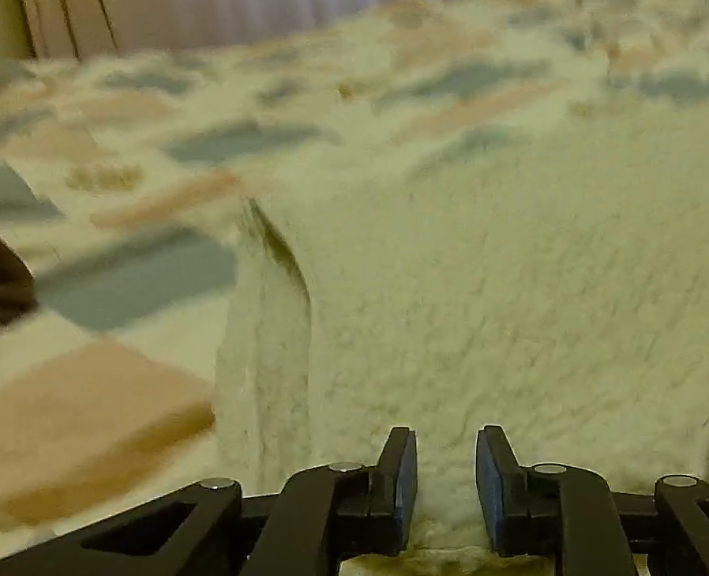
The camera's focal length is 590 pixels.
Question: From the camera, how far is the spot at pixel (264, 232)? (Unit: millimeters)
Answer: 324 millimeters.

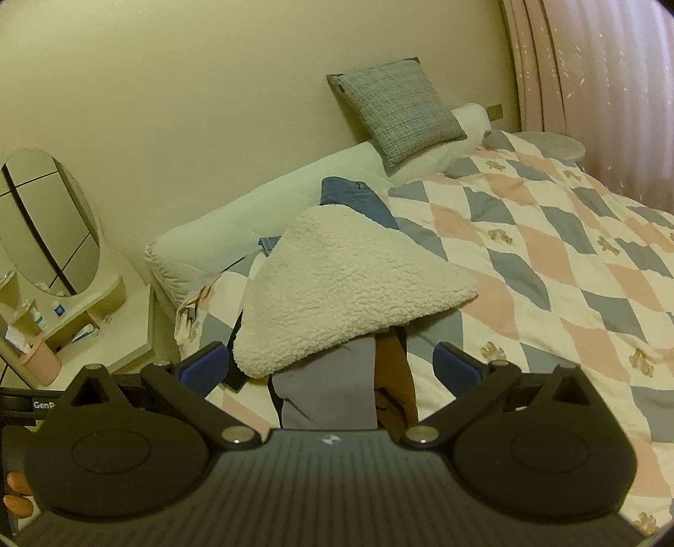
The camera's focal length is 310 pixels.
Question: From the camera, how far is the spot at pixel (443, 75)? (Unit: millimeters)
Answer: 1221 millimeters.

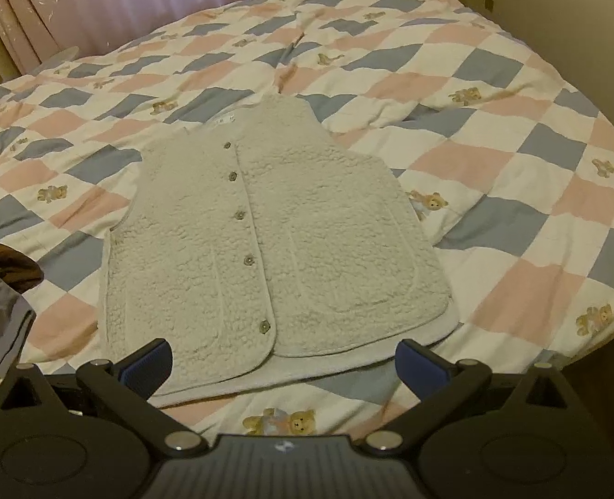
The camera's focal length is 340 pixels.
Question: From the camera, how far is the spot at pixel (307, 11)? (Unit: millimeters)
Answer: 973 millimeters.

